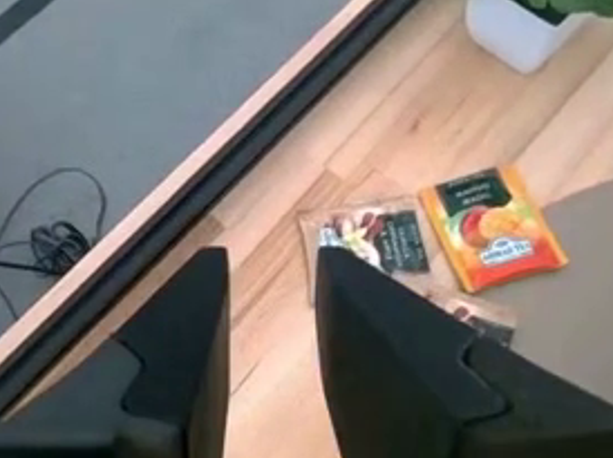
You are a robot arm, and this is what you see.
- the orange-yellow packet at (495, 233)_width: 6.7cm
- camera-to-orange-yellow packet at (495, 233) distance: 45.4cm
